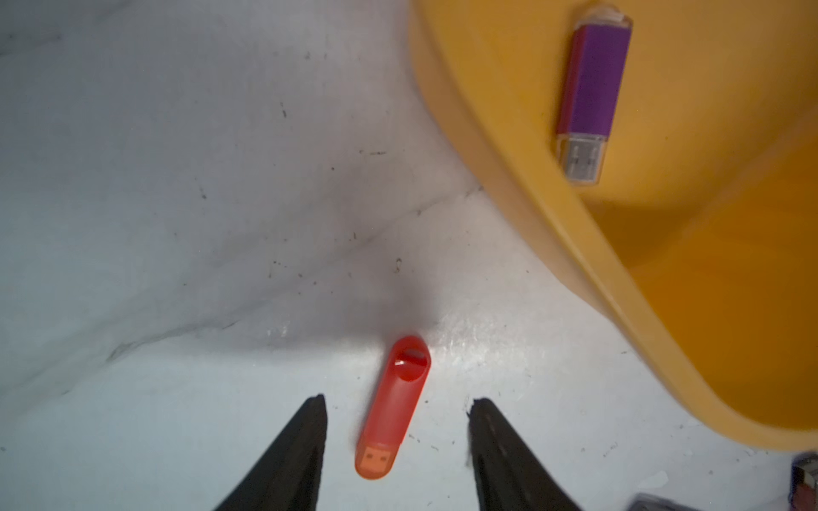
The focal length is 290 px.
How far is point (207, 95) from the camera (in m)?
0.093
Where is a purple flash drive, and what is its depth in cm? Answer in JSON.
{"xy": [603, 27], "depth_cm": 9.0}
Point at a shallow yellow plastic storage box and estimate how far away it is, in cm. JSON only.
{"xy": [683, 245], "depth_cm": 11.5}
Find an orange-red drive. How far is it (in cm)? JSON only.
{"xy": [401, 380], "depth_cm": 11.5}
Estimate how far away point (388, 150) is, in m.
0.103
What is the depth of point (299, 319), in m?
0.113
